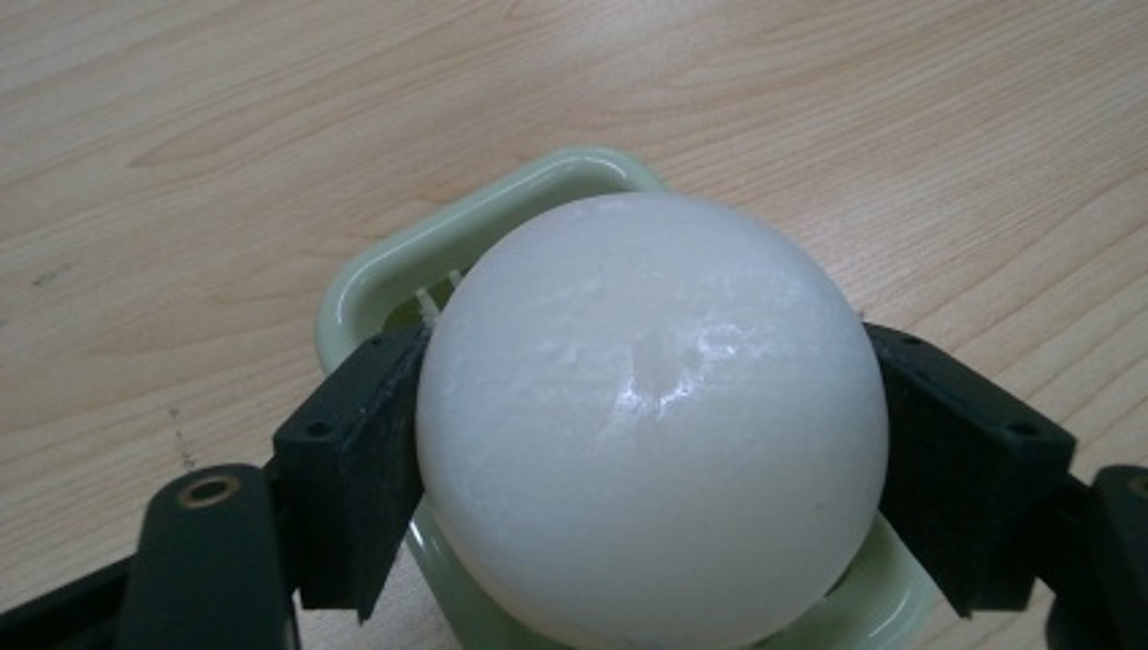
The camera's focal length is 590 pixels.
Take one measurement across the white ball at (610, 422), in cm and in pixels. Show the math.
Real size ~ 6.0 cm
Edges: (418, 422), (886, 422)
Size in pixels = 886 - 418 = 468 px
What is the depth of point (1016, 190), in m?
0.172
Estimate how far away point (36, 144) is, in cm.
17.7
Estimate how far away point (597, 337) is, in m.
0.071
